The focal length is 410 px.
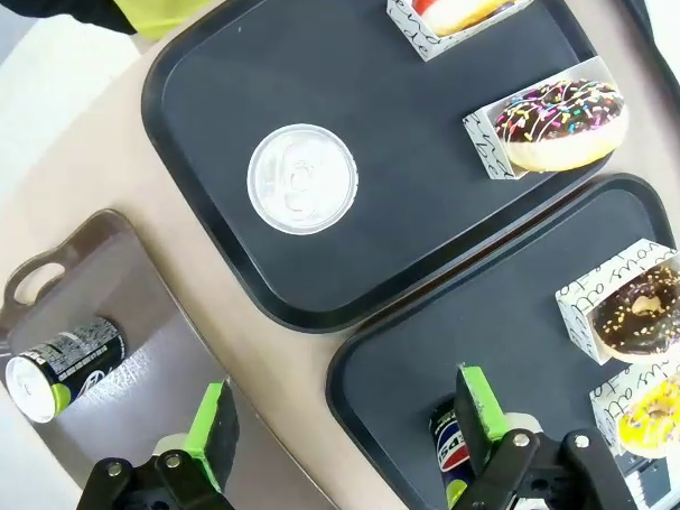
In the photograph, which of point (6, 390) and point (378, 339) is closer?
point (378, 339)

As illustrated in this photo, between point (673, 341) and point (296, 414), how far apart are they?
0.31 meters

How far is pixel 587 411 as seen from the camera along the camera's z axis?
1.081 ft

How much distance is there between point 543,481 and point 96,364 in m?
0.31

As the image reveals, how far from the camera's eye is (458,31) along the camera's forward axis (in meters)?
0.21

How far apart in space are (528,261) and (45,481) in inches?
25.62

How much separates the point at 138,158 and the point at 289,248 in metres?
0.15

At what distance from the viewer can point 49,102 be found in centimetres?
116.5

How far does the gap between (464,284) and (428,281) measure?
1.15 inches

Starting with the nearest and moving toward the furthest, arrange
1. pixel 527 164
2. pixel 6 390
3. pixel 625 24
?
pixel 527 164 → pixel 625 24 → pixel 6 390

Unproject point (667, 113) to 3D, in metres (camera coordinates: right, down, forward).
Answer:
(0.299, -0.130, 0.268)

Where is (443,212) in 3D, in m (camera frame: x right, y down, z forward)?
(0.077, -0.032, 0.298)

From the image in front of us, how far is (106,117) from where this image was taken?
0.29 m

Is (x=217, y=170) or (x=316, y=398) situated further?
(x=316, y=398)

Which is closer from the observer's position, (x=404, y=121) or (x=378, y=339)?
(x=404, y=121)

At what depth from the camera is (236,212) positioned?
0.31m

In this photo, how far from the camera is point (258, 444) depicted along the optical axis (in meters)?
0.35

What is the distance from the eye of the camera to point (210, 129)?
0.29 metres

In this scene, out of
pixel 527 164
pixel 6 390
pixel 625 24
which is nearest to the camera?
pixel 527 164

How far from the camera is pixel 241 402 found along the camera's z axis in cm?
33.7

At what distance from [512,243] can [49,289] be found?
0.42 m

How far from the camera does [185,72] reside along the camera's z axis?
0.28m

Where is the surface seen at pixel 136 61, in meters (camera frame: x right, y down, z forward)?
(-0.171, -0.164, 0.286)
